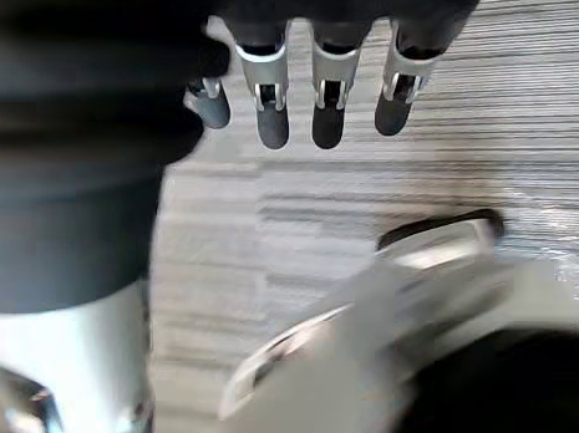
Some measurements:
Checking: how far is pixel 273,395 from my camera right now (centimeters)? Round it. 19 cm.
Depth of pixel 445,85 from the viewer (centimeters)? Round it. 53 cm.
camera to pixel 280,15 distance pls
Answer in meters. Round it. 0.07 m.
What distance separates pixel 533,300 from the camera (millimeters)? 193 mm.
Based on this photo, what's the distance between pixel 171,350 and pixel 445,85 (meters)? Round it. 0.64 m.
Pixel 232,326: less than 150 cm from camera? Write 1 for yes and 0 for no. 1
